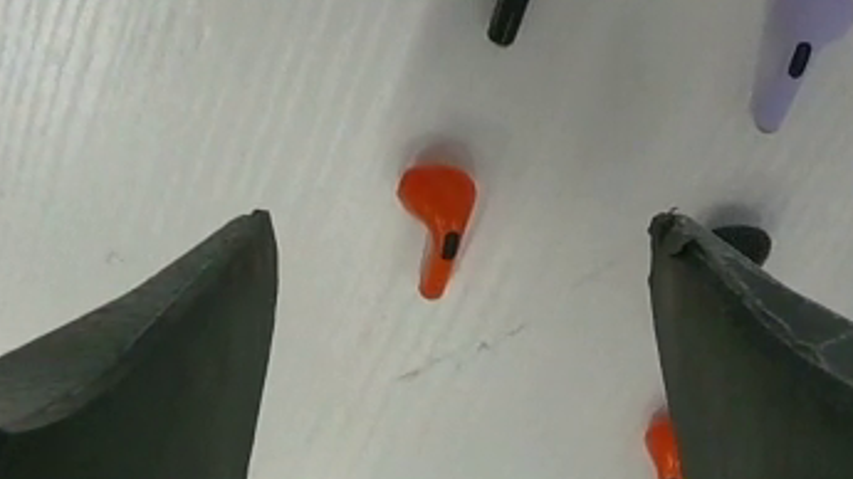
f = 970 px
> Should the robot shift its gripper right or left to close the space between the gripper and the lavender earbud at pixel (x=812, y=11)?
Right
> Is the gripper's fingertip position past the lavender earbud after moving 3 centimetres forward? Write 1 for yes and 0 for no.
0
